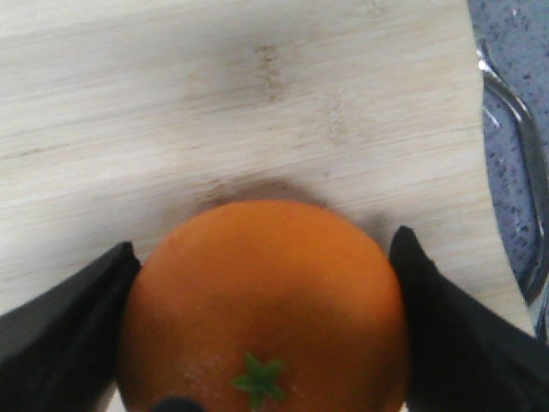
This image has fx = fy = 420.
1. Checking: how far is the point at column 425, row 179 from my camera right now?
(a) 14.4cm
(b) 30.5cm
a
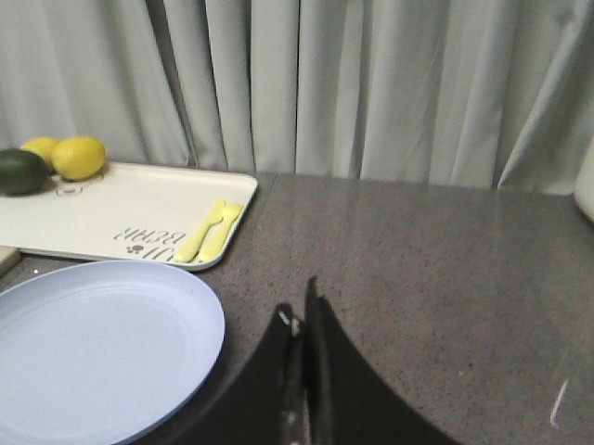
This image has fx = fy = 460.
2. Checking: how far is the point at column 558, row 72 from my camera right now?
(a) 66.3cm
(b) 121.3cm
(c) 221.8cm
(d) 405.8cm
a
